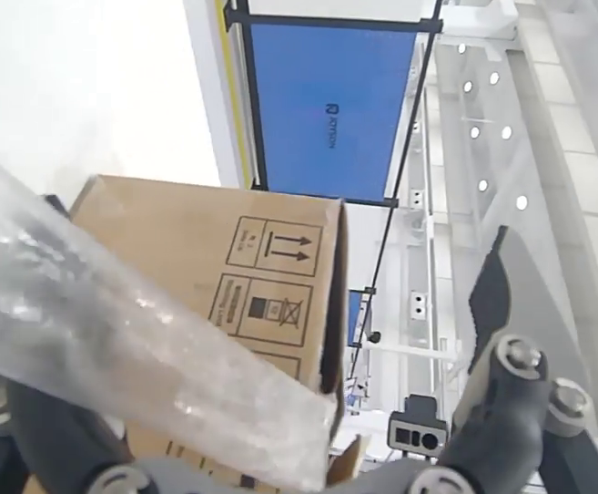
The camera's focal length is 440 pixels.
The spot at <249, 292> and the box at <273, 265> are 0.020 m apart.
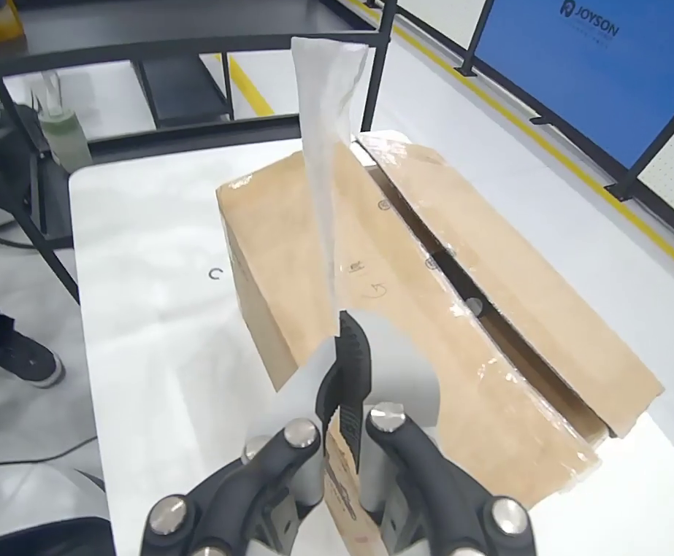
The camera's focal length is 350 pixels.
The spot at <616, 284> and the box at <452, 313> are 1.801 m apart.
